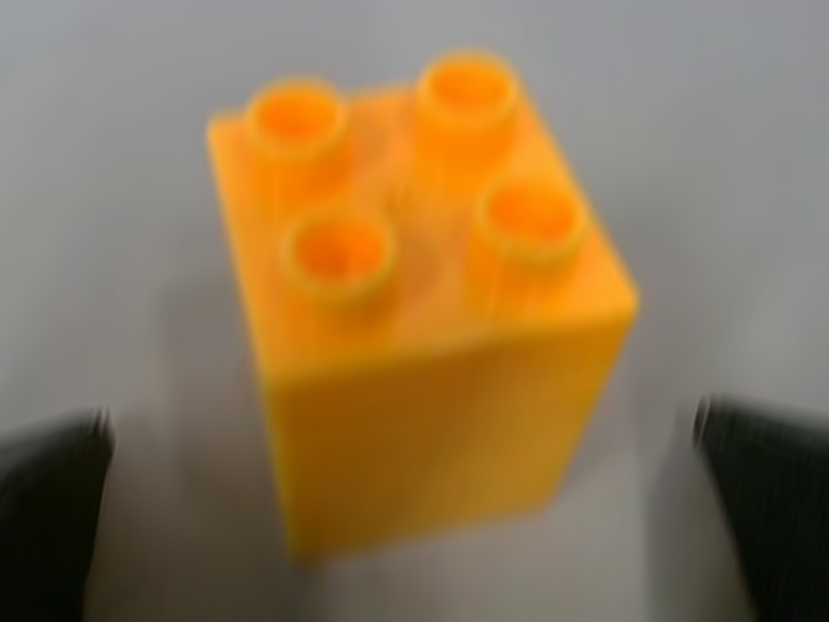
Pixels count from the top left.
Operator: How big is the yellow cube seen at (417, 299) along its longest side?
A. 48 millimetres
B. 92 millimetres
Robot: A
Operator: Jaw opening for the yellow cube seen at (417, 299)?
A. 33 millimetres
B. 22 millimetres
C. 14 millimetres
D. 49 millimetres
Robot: A
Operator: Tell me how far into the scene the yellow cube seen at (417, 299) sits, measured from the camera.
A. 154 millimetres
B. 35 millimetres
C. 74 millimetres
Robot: C
